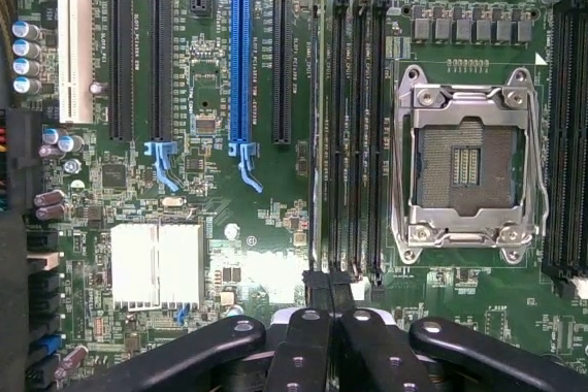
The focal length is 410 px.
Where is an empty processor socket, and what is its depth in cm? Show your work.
Pixel: (467, 163)
Edges: (464, 216), (466, 119)
Size in pixels = √((466 − 464)² + (216 − 119)²) = 97 px
Physical size ≈ 5.0 cm
Distance = focal length × physical size / size in pixels = 410 × 5.0 / 97 = 21.1 cm
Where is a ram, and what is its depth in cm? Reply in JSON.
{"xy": [316, 122], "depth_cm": 20.8}
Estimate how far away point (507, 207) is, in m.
0.210
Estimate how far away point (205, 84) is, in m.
0.208
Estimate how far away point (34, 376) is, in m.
0.202
